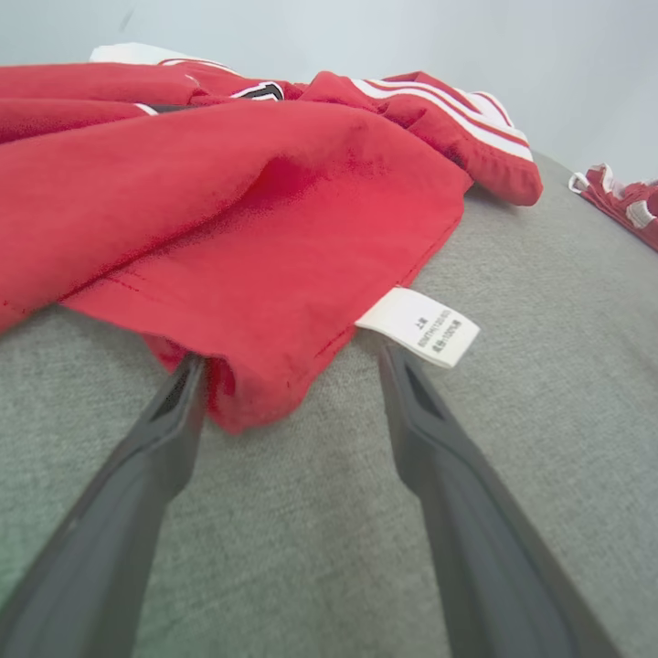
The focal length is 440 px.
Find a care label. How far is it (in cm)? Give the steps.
Position in the image: (418, 326)
Endpoints: (376, 303), (467, 348)
Span in pixels = √((467 - 376)² + (348 - 303)²) = 102 px
Actual span ≈ 3.2 cm
Depth = focal length · actual span / span in pixels = 440 · 3.2 / 102 = 13.8 cm
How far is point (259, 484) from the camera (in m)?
0.103
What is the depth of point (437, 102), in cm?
23.7
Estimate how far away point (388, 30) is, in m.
0.505
